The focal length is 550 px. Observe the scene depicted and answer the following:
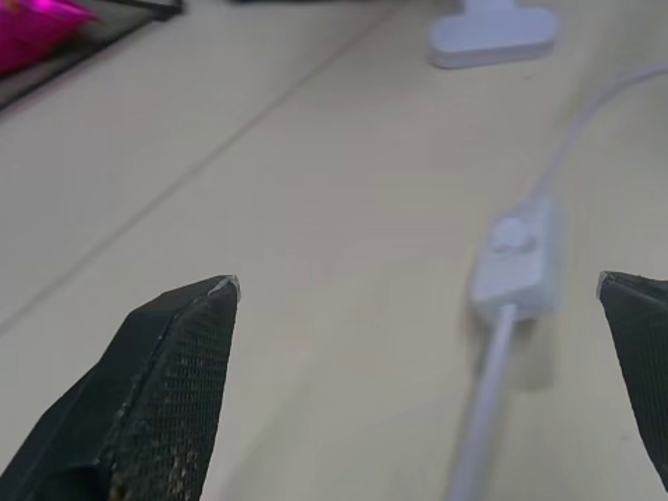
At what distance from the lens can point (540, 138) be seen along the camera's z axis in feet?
0.832

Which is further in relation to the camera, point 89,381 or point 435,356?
point 435,356

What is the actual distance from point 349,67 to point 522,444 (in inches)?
10.20

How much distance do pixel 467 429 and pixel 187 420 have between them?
11.4 centimetres

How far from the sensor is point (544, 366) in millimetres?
174

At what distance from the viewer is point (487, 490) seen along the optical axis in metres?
0.151

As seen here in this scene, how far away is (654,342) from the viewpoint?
3.12 inches

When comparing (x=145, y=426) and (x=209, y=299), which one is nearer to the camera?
(x=145, y=426)

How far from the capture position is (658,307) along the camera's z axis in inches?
3.09

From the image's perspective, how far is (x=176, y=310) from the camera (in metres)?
0.079

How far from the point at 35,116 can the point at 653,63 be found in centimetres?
38.5

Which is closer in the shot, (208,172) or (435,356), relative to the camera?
(435,356)

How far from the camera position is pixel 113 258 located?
267 mm

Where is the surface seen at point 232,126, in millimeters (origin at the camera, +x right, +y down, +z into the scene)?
(-59, -73, 326)

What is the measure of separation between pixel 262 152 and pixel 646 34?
22.8 centimetres

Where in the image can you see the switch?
(513, 261)

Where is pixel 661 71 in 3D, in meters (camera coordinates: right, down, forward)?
(0.169, -0.092, 0.269)

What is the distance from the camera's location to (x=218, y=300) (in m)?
0.093
